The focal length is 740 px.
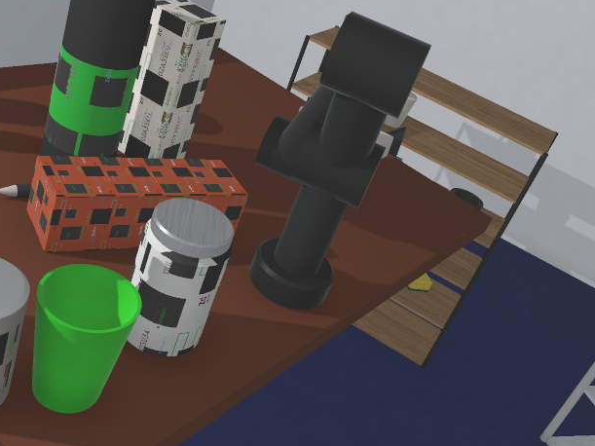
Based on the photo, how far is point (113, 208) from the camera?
765 millimetres

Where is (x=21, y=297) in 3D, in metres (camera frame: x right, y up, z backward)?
(-0.201, -0.054, -0.536)

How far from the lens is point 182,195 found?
80.2cm

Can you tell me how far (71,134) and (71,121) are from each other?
0.055 ft

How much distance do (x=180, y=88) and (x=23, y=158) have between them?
0.21 meters

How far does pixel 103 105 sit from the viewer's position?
826 mm

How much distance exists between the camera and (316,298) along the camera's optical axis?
820 mm

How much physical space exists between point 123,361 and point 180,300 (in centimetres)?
8.2

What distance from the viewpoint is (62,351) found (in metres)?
0.56

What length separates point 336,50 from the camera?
63.2 centimetres

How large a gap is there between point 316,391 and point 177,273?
1.30 m

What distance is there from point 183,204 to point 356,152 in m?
0.18

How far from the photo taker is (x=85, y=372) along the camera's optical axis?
573mm

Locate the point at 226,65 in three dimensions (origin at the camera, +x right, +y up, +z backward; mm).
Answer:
(-133, 294, -1369)

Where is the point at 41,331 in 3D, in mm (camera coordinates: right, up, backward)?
(-194, -82, -559)

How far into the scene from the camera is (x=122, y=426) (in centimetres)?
61.2

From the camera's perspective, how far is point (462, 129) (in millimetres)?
2881
